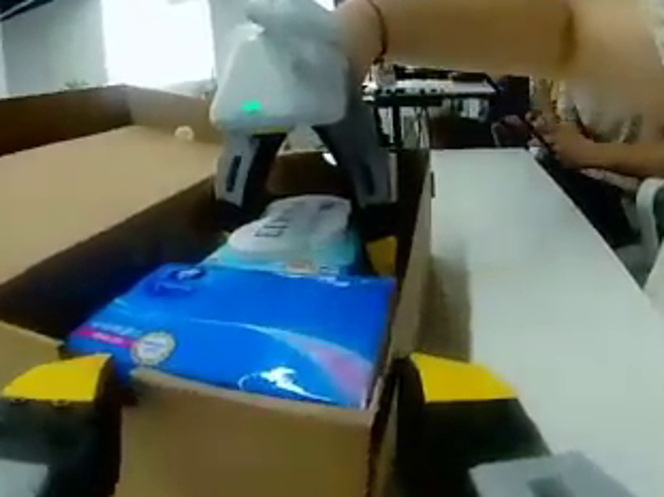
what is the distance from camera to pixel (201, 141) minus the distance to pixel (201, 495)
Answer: 26.9 centimetres
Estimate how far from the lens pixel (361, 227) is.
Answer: 29.3 centimetres
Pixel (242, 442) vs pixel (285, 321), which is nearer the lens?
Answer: pixel (242, 442)
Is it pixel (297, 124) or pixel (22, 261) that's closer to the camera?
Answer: pixel (22, 261)
